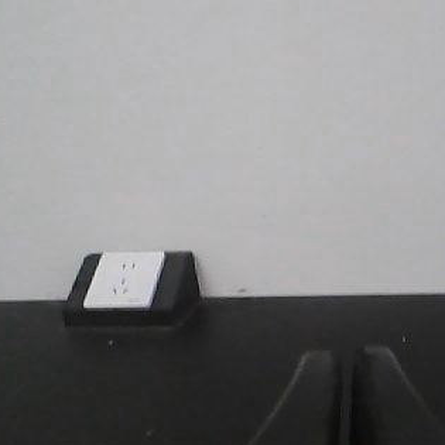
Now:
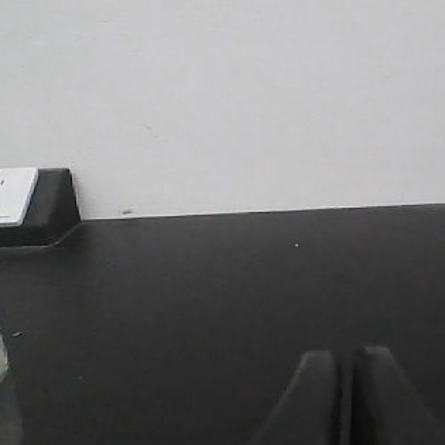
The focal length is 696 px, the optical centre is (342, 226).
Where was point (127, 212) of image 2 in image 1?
[242, 291]
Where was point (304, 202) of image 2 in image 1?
[411, 286]
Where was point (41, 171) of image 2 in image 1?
[168, 254]
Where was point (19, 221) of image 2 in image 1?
[148, 304]
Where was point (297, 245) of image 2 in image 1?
[405, 339]
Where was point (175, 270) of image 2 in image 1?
[290, 364]
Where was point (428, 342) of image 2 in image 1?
out of view
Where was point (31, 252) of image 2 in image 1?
[159, 334]
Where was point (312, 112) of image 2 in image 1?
[421, 201]
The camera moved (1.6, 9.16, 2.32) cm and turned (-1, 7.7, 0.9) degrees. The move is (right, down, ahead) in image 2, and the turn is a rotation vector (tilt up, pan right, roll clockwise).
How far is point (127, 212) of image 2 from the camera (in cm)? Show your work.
Same point in image 1: (242, 291)
Lens distortion: small
Without the rotation = (242, 291) rotated by (1, -7.7, -0.9) degrees = (145, 283)
Disparity in y = 283 - 212 = 71 px
Pixels from centre = 283 - 226 = 57 px
Depth = (focal length × move down - pixels from centre × move ahead) / disparity = (696 × 9.16 - 57 × 2.32) / 71 = (6375.36 - 132.24) / 71 = 6243.12 / 71 = 87.9 cm
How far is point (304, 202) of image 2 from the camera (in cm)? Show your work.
Same point in image 1: (411, 286)
Lens distortion: small
Without the rotation = (411, 286) rotated by (1, -7.7, -0.9) degrees = (318, 273)
Disparity in y = 273 - 202 = 71 px
Pixels from centre = 273 - 226 = 47 px
Depth = (focal length × move down - pixels from centre × move ahead) / disparity = (696 × 9.16 - 47 × 2.32) / 71 = (6375.36 - 109.04) / 71 = 6266.32 / 71 = 88.3 cm
